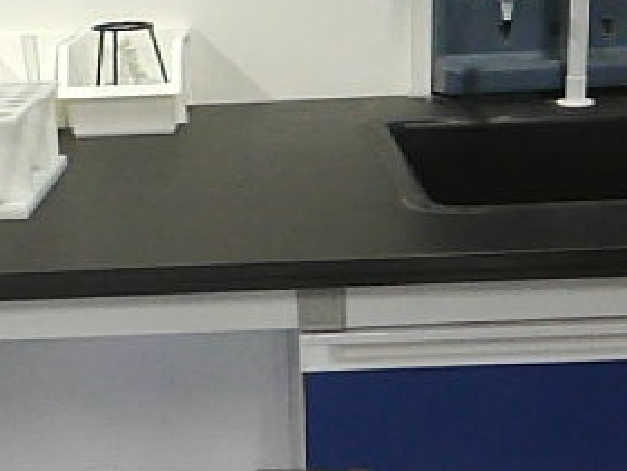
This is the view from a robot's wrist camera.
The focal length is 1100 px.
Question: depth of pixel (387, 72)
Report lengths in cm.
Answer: Somewhere near 159 cm.

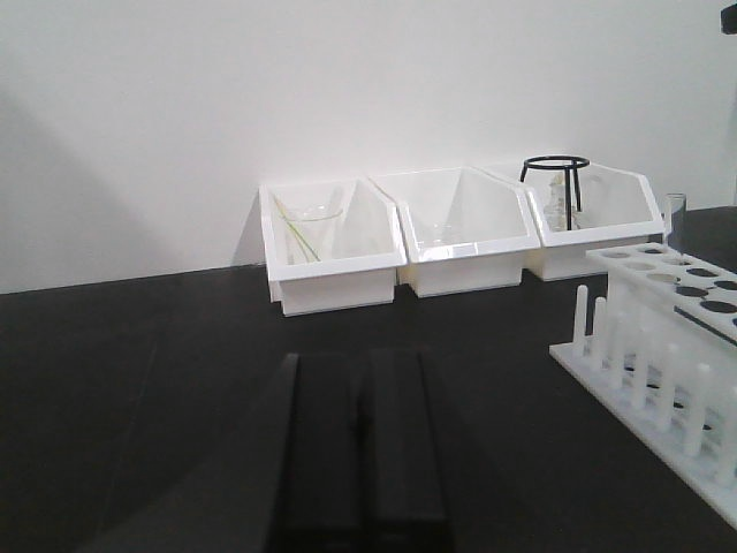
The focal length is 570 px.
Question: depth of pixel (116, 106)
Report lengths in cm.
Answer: Somewhere near 75 cm.

